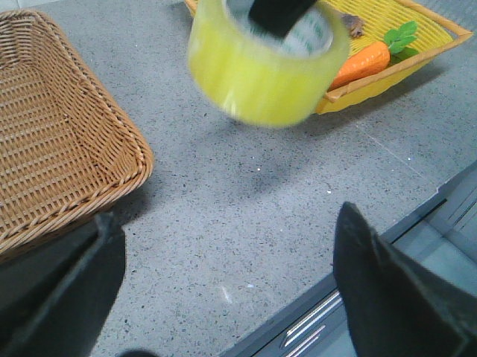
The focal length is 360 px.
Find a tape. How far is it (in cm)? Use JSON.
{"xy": [269, 81], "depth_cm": 23.1}
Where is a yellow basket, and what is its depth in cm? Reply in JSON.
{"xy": [383, 15], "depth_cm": 58.3}
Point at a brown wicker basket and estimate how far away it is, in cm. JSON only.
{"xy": [75, 154], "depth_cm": 38.7}
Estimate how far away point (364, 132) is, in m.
0.462
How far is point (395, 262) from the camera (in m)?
0.083
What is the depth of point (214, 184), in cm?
39.2
